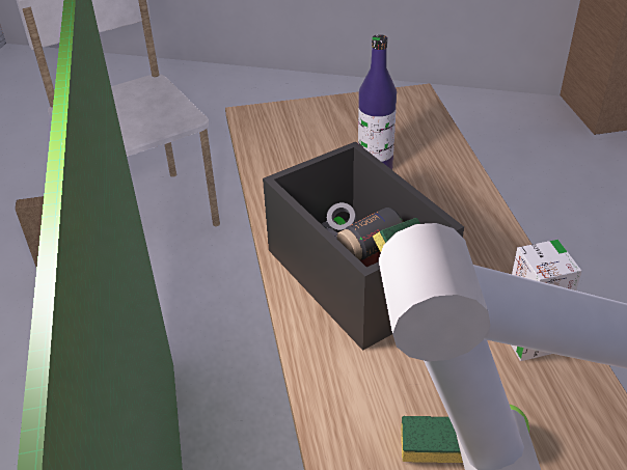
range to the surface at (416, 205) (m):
1.29
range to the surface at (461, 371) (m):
0.71
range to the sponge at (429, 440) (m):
1.08
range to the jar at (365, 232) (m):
1.25
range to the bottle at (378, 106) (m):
1.49
